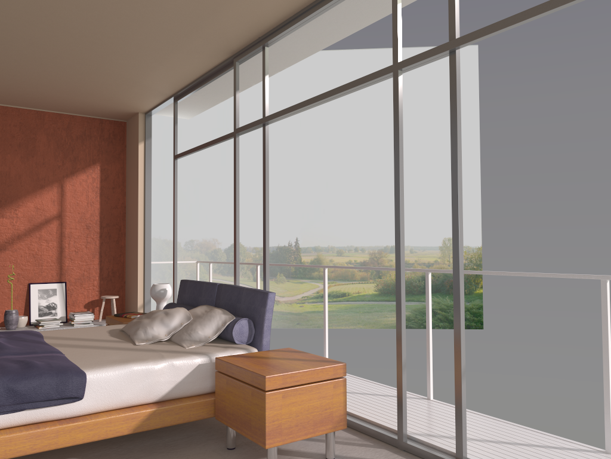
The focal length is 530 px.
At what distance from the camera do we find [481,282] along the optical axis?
23.4m

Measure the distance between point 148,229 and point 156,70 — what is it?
247cm

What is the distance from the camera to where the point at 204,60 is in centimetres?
536

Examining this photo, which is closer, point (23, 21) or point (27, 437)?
point (27, 437)

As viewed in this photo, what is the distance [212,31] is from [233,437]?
3.34 meters

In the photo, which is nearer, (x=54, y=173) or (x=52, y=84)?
(x=52, y=84)

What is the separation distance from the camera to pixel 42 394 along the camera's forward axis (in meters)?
2.83

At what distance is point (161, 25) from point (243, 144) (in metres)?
20.2

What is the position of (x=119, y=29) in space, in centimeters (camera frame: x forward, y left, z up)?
(459, 161, 173)

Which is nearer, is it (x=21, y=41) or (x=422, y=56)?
(x=422, y=56)

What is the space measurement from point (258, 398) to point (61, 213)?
18.0 ft

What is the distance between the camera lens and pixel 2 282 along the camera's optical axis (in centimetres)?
684

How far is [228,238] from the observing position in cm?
2438

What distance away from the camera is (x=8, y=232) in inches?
272

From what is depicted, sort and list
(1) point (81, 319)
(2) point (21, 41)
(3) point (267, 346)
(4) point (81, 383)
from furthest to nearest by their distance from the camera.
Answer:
(1) point (81, 319) → (2) point (21, 41) → (3) point (267, 346) → (4) point (81, 383)

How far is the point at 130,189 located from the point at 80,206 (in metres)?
0.71

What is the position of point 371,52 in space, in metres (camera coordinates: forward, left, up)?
(24.16, -3.01, 8.05)

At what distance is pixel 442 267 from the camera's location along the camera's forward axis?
2356 centimetres

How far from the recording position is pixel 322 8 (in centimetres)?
404

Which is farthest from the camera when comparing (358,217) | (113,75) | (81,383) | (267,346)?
(358,217)

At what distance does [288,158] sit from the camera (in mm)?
24299

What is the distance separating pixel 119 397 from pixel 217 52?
339cm

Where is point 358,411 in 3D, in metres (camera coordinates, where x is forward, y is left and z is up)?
(3.82, -0.39, -1.31)
